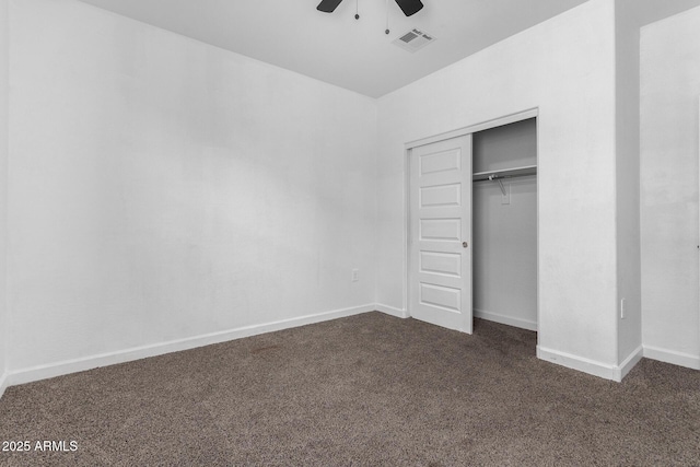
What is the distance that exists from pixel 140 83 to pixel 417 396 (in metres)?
3.13

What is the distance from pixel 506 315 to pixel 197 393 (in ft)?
10.3

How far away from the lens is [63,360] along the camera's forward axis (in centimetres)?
241

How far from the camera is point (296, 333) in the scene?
339 centimetres

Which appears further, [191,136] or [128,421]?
[191,136]

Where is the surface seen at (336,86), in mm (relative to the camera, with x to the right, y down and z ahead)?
(-161, -1723, 3936)

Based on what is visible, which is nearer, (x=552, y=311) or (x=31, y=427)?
(x=31, y=427)

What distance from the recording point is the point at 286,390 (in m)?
2.17

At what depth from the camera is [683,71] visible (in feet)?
8.52

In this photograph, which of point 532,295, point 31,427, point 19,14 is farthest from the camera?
point 532,295

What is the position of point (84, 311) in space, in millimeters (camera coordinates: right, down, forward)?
(-1960, 574, 2475)

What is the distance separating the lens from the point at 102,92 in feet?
8.35

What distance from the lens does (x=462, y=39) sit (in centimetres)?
297

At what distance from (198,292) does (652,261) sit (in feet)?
12.6

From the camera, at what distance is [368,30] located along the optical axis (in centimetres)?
283

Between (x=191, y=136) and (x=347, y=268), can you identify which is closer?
(x=191, y=136)

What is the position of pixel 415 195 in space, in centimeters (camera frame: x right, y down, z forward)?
(76, -45, 392)

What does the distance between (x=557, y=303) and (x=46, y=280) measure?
3781 mm

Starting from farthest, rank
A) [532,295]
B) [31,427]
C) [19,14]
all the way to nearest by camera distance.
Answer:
[532,295]
[19,14]
[31,427]

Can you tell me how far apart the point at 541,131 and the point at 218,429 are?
307cm

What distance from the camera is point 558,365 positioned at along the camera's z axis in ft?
8.46

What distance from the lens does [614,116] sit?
235 cm

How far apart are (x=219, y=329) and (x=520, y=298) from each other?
3.09 metres
